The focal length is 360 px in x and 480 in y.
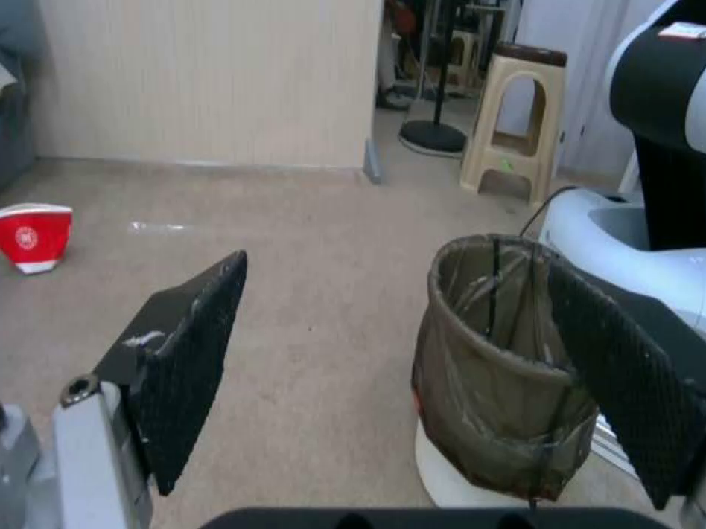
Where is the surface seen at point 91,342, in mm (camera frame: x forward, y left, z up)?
(664, 482, -108)

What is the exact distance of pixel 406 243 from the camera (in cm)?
113.9

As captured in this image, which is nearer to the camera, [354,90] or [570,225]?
[570,225]

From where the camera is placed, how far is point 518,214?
142.9 cm

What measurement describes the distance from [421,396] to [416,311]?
372 millimetres

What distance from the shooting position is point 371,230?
1.18m

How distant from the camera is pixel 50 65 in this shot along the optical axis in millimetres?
1165

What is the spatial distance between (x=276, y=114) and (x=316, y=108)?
0.16m

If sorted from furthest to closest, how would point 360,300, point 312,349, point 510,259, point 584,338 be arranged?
point 360,300
point 312,349
point 510,259
point 584,338

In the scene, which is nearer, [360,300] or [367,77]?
[360,300]

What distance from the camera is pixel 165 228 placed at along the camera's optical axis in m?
1.02

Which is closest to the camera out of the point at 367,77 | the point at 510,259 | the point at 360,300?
the point at 510,259

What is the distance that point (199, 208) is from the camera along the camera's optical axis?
112.7cm

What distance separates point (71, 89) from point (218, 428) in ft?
3.76

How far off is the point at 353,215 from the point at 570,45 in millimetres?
1187

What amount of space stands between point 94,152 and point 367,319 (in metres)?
1.12

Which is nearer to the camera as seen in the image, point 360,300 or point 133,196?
point 360,300

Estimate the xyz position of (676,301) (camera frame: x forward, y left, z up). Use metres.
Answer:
(0.627, -0.562, -0.048)

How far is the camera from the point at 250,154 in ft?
4.68

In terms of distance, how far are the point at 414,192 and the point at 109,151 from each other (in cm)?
113.2

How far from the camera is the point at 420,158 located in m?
1.79

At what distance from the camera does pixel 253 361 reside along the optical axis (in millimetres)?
699

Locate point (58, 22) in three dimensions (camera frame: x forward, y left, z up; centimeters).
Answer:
(113.5, 92.1, 56.8)
